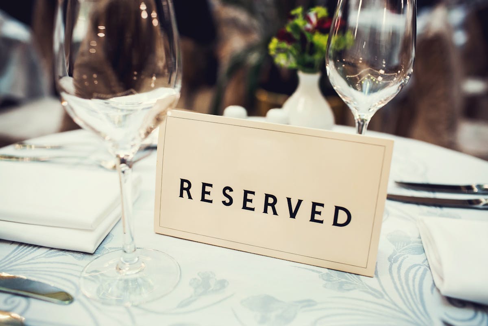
What's the as-the-crow-flies distance from the flower bouquet near 305,40 to the beige card sign near 273,190 (cm)?
approximately 26.9 cm
For my lab report, what is the width of the wine glass stem near 127,218 (cm)?
approximately 0.9 cm
Report the depth value at the wine glass stem near 127,218. (Unit: cm)
approximately 41.7 cm
Size comparison between the beige card sign near 273,190 and the wine glass stem near 127,218, please. Which is bigger?
the beige card sign
Find the depth of the flower bouquet. (Unit: cm)
approximately 65.2 cm
Along the viewing direction, how far away is the beige card sign near 273,190 (cm)?
approximately 45.3 cm
